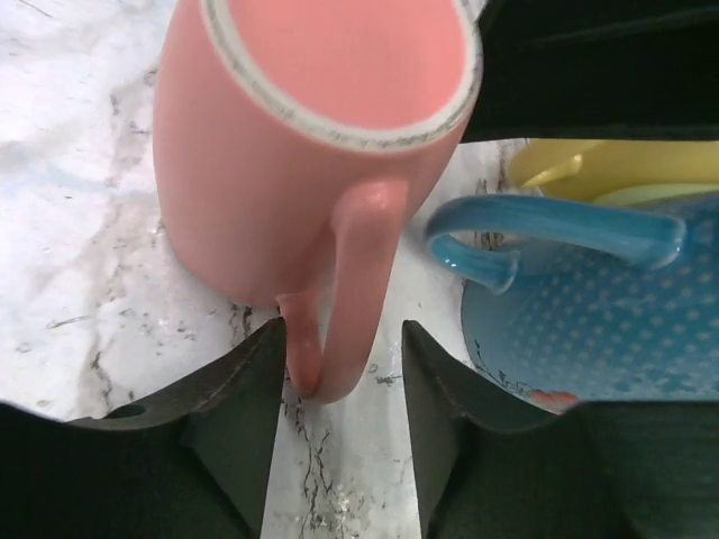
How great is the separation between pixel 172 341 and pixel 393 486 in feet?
0.329

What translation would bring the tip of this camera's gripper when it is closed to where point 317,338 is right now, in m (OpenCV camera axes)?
(-0.010, 0.004, 0.008)

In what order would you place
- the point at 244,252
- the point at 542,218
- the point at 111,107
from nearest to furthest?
the point at 244,252 < the point at 542,218 < the point at 111,107

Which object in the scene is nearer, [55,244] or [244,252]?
[244,252]

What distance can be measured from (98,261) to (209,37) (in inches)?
4.21

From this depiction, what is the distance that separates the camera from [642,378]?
5.38 inches

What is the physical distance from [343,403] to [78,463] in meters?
0.131

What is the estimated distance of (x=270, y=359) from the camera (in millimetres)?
122

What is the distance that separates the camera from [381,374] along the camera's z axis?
0.179m

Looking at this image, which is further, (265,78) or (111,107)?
(111,107)

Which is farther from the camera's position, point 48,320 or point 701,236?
point 48,320

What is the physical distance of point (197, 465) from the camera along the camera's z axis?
6.9 centimetres

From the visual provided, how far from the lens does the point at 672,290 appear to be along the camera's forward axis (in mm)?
121

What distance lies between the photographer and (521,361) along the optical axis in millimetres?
169

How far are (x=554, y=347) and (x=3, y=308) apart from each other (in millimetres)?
184

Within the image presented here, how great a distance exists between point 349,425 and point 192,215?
0.100 m

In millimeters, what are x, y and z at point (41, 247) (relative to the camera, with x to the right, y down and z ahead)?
(-108, -9, 146)

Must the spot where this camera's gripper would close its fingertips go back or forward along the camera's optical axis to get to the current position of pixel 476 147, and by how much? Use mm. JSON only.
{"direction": "forward", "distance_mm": 74}

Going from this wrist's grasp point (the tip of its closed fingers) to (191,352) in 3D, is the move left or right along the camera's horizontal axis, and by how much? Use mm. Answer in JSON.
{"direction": "left", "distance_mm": 54}

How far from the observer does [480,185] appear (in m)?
0.218

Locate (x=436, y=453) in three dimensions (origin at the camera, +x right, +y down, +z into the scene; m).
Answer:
(0.013, 0.032, 0.080)

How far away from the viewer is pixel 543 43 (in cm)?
10.2

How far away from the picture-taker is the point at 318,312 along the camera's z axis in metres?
0.158

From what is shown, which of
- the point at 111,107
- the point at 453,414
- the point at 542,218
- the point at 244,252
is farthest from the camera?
the point at 111,107

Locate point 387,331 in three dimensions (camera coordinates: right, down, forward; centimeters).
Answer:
(1.0, 2.4, 18.4)

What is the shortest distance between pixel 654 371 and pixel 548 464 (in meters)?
0.117

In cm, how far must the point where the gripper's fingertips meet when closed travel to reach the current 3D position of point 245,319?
4.1
